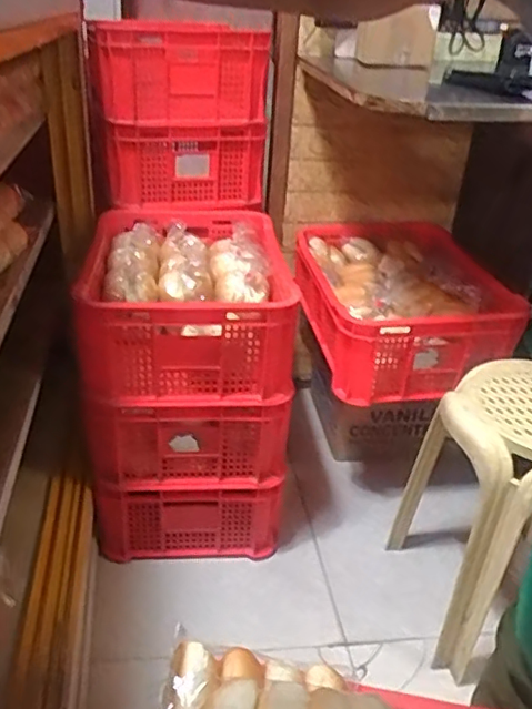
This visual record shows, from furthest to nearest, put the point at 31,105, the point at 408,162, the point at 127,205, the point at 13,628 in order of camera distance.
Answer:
the point at 408,162 → the point at 127,205 → the point at 31,105 → the point at 13,628

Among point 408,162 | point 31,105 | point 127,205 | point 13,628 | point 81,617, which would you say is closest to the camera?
point 13,628

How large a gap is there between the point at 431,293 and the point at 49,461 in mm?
818

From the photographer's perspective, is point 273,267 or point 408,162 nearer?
point 273,267

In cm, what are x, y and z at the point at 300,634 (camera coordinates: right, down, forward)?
(6.0, 48.8, 111.2)

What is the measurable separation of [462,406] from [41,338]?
2.253 feet

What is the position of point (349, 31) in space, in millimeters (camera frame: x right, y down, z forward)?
(165, -645, 1299)

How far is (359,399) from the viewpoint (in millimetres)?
1224

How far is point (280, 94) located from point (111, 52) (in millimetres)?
362

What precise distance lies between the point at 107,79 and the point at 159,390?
24.69 inches

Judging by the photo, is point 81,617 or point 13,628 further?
point 81,617

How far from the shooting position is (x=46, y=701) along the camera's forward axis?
79.3cm

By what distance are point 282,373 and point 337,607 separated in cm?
45.9

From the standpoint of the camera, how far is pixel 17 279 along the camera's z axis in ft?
3.136

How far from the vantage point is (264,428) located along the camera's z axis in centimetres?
109.9

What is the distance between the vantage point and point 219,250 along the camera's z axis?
1.286m

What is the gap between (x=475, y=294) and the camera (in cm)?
130.8

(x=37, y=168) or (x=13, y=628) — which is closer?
(x=13, y=628)

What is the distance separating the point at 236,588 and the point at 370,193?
0.922m

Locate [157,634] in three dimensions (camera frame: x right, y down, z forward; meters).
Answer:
(-0.186, 0.478, 1.075)

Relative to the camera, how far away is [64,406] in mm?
1148

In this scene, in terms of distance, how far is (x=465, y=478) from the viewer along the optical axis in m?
1.431

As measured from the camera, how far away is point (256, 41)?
129.0cm
